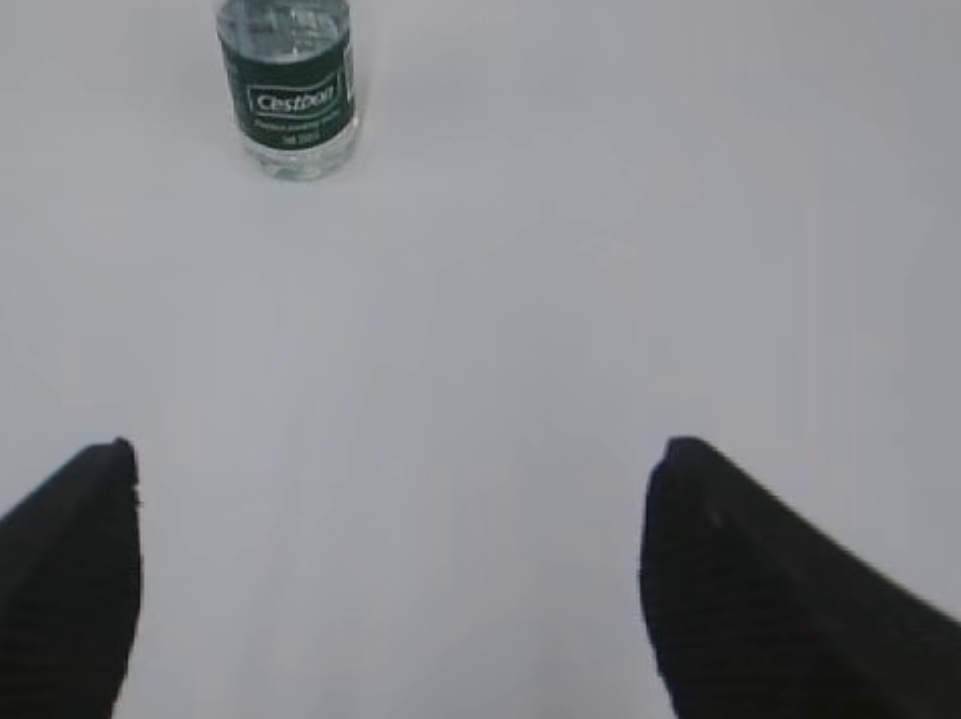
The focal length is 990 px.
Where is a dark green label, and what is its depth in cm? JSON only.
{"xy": [291, 106], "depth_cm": 44.4}
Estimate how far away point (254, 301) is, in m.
0.447
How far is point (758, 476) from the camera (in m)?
0.391
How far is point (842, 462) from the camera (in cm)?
39.4
